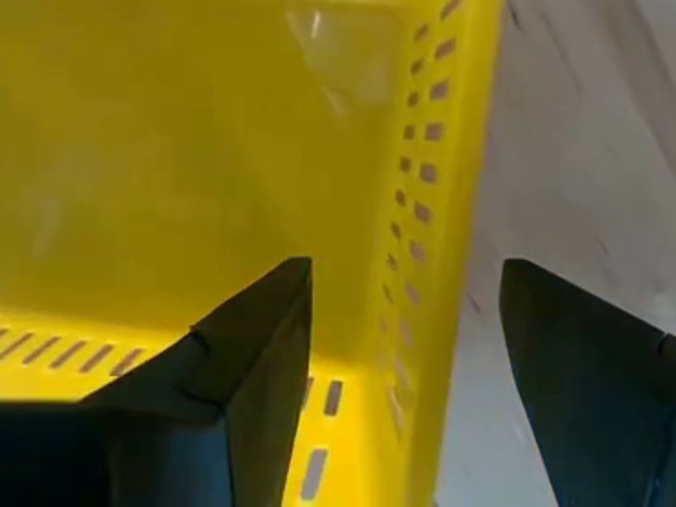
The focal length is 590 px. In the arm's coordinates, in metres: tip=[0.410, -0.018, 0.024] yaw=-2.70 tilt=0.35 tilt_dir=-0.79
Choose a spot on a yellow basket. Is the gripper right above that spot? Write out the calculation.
Yellow basket: at (139, 53)
Spot straight below the gripper: (423, 257)
Gap right in the image ≈ -0.073 m
Gap up in the image ≈ 0.052 m
Image right, in the arm's axes = (cos(yaw), sin(yaw)) = (cos(-2.70), sin(-2.70)) = (-0.904, -0.427)
Image up, in the arm's axes = (-sin(yaw), cos(yaw)) = (0.427, -0.904)
Move = gap right · image right + gap up · image up = -0.073 · (-0.904, -0.427) + 0.052 · (0.427, -0.904) = (0.088, -0.016) m
Goal = tip + move = (0.410, -0.018) + (0.088, -0.016) = (0.498, -0.034) m
Length of the move = √(0.088² + (-0.016)²) = 0.089 m
Lined up (within 0.02 m)? 0.089 ≥ 0.02, so no
